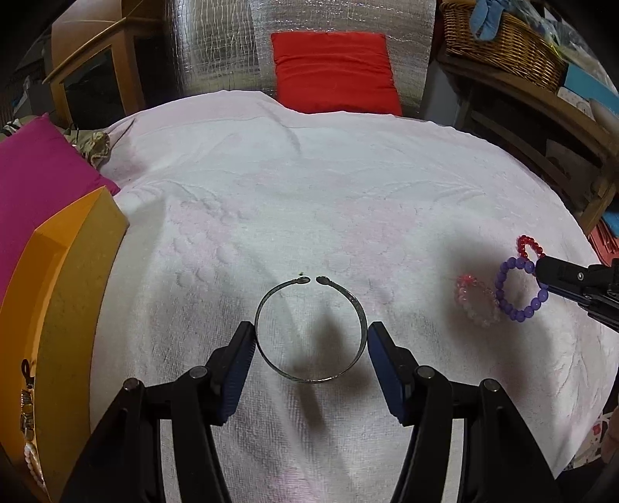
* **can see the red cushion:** yes
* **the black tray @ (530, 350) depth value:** not in frame
